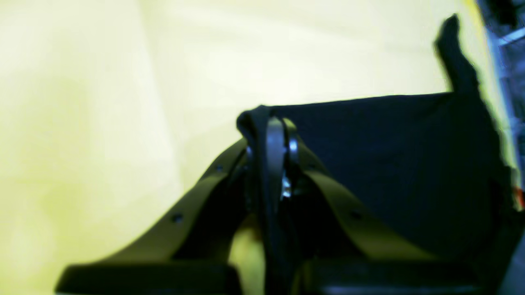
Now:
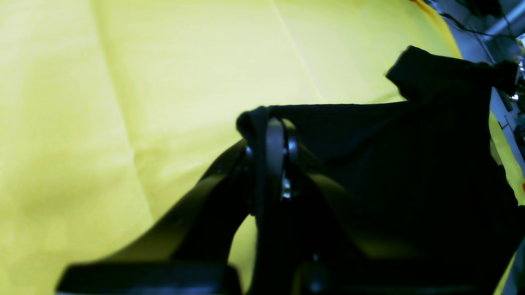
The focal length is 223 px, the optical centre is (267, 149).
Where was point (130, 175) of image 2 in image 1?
[129, 12]
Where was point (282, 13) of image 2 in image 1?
out of view
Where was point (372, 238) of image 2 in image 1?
on the gripper
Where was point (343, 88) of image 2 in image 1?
[387, 29]
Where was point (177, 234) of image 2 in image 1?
on the gripper
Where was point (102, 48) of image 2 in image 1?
out of view
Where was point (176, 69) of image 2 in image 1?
out of view
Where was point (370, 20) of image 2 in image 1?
out of view
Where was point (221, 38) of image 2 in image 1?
out of view
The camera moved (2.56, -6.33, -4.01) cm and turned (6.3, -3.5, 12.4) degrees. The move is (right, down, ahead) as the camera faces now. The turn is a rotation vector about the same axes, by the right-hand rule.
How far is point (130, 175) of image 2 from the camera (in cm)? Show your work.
Match in image 1: (129, 12)
Lens distortion: small
Without the rotation = (129, 12) rotated by (-6.3, 3.5, -12.4) degrees = (132, 76)
Disparity in y = 76 − 175 = -99 px
Pixels from centre = 76 − 149 = -73 px
Depth = (focal length × move down − pixels from centre × move ahead) / disparity = (223 × (-6.33) − (-73) × (-4.01)) / (-99) = (-1411.59 − 292.73) / (-99) = -1704.32 / (-99) = 17.2 cm
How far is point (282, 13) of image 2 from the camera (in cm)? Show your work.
Match in image 1: out of view, so can't triangulate
Depth ≈ 33.2 cm
